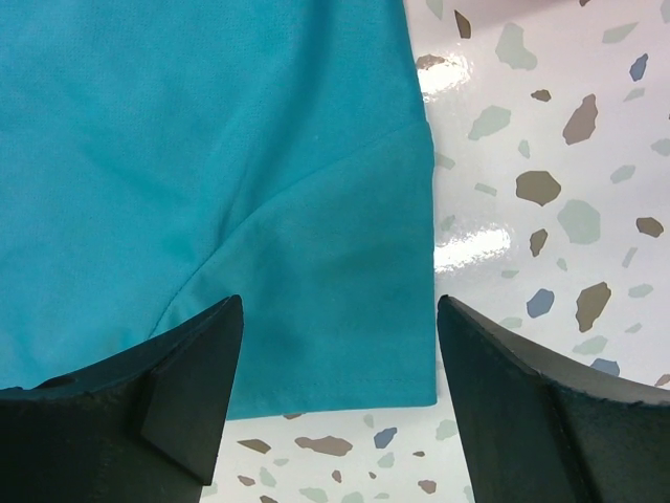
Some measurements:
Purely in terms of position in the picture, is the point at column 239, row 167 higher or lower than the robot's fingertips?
higher
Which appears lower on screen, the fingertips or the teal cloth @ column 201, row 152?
the fingertips
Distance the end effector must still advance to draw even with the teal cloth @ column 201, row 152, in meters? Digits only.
0.08
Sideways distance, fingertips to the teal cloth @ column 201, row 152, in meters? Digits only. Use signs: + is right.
-0.07
